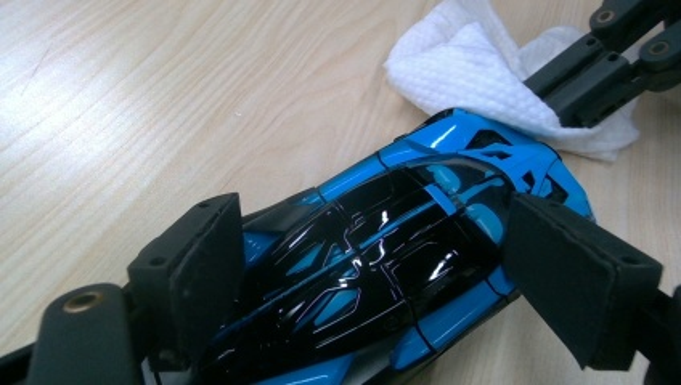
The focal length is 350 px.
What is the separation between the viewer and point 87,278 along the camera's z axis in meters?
0.127

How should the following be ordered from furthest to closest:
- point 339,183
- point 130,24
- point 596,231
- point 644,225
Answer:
1. point 130,24
2. point 644,225
3. point 339,183
4. point 596,231

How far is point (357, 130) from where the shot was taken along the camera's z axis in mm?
163

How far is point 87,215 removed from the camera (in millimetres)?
142

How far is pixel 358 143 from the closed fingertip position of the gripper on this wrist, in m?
0.054

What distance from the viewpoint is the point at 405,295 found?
88mm

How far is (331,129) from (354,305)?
3.82 inches

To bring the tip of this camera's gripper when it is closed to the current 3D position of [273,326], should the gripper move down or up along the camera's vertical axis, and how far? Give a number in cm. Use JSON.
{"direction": "down", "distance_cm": 2.5}

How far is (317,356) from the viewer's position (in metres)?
0.084

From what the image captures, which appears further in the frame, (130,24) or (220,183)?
(130,24)

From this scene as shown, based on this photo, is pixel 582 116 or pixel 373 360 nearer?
pixel 373 360

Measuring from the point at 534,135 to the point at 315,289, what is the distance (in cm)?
10.0

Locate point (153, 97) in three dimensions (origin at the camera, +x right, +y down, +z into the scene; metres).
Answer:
(-0.097, -0.050, 0.179)

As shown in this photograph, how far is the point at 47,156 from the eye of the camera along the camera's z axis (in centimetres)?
15.9

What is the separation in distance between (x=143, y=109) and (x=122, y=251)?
0.255 feet

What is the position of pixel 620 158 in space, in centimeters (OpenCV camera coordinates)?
(12.2, -1.5, 15.1)

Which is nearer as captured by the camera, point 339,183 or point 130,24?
point 339,183

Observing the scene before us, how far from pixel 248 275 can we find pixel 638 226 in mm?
145

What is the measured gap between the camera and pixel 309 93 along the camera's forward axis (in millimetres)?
177

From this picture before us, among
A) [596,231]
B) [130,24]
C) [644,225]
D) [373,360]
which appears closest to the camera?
[596,231]

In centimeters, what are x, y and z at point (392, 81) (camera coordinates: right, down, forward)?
(2.3, -5.0, 15.5)

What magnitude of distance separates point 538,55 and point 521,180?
0.317ft

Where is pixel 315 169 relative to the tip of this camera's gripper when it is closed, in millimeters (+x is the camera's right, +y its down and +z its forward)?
(-21, -18, 38)

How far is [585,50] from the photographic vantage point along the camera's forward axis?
0.419ft

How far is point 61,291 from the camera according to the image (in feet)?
0.409

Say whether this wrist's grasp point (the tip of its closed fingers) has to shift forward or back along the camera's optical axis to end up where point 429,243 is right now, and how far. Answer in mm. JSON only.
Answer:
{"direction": "back", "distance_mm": 20}

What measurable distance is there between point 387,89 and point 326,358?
135 millimetres
